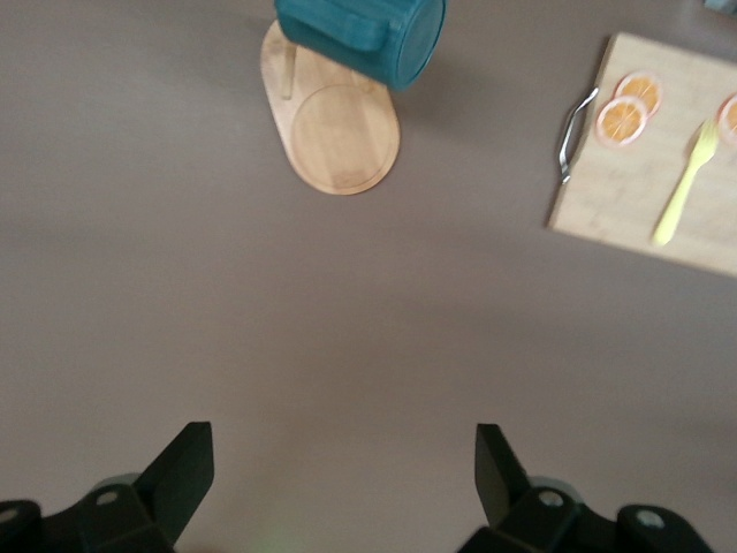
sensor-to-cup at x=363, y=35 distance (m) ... 0.308
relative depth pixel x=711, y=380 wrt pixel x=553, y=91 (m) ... 0.107
